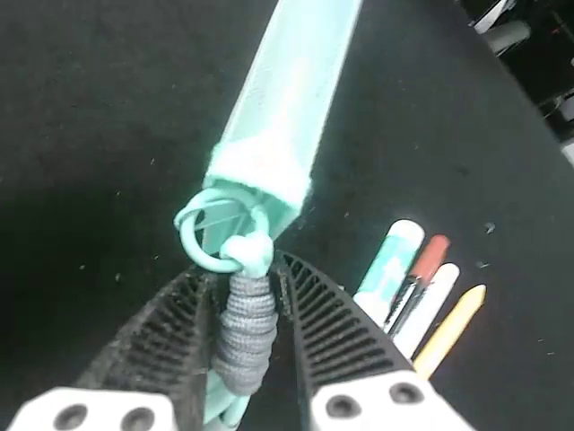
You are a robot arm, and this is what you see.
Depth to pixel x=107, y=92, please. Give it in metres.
I'd say 0.216 m.
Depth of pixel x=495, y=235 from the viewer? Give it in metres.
About 0.301 m from the camera.
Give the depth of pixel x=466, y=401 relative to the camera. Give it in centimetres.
It's roughly 24.0 cm from the lens.
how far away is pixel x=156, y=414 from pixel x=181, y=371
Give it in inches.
roughly 0.5 in
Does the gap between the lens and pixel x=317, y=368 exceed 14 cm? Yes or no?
No.
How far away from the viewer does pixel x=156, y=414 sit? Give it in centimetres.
Pixel x=156, y=414 sits about 7.3 cm away.
